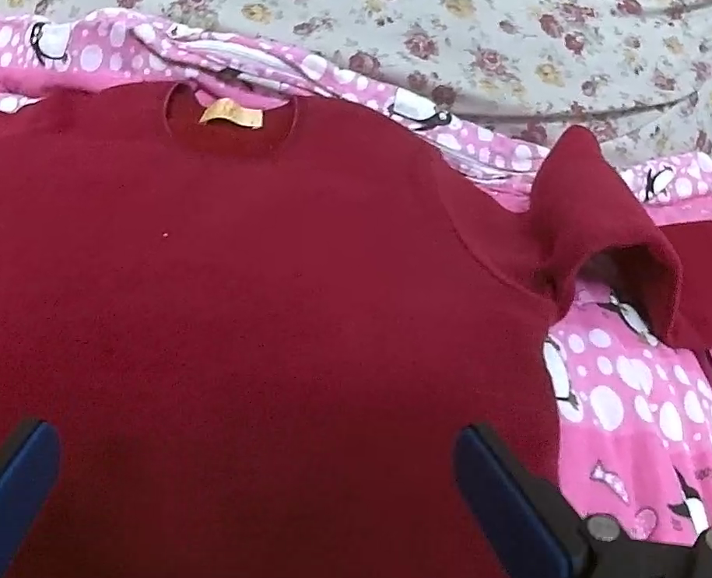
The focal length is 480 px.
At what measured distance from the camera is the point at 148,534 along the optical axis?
0.115m

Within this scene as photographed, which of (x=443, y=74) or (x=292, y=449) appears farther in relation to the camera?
(x=443, y=74)

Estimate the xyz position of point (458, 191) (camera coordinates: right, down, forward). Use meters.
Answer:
(0.072, -0.065, 0.318)

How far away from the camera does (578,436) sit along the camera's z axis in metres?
0.182

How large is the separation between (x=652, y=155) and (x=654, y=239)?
0.235 meters

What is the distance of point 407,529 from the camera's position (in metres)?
0.137

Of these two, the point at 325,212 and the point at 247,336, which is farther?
the point at 325,212

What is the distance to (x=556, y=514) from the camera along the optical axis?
7.7 centimetres

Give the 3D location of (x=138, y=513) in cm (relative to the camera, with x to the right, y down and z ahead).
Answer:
(-6.1, 6.8, 11.9)

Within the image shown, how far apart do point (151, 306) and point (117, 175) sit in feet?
0.371

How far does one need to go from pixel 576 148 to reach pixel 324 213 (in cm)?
17.2

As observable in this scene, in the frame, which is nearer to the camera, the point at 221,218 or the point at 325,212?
the point at 221,218

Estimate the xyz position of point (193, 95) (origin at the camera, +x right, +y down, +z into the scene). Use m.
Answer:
(-0.123, -0.155, 0.340)

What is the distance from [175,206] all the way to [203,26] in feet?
0.657

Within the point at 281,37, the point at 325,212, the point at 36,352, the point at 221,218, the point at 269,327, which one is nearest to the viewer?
the point at 36,352

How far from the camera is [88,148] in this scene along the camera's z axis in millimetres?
263

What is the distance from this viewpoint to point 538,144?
0.373 metres

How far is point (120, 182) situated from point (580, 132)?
298 mm

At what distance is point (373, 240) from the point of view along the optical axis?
24.6 cm

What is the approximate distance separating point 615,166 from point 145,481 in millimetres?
430

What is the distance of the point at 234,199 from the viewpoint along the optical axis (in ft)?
0.816

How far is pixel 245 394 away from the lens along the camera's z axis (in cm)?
16.0

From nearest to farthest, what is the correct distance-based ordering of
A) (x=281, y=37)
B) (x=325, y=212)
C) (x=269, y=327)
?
(x=269, y=327) < (x=325, y=212) < (x=281, y=37)
